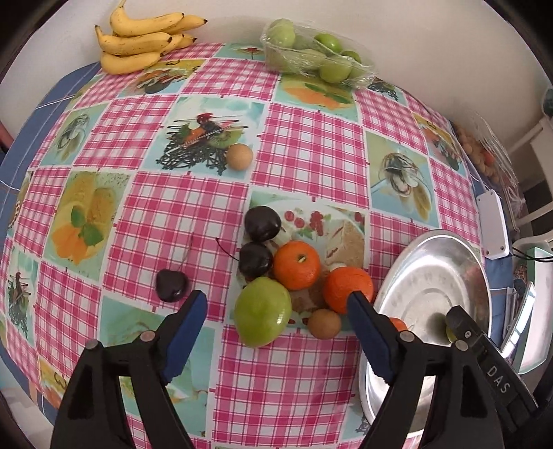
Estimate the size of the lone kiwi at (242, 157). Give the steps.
True size ≈ 2.5 cm
Endpoints: (225, 157), (253, 157)
Size in pixels = 253 - 225 = 28 px
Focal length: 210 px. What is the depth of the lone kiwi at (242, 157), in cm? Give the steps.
Depth = focal length · true size / size in pixels = 210 · 2.5 / 28 = 18.8 cm
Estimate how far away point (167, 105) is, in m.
0.210
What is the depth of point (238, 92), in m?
0.227
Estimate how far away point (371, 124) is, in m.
0.244
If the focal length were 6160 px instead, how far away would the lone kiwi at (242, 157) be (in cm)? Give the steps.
Depth = focal length · true size / size in pixels = 6160 · 2.5 / 28 = 550.0 cm
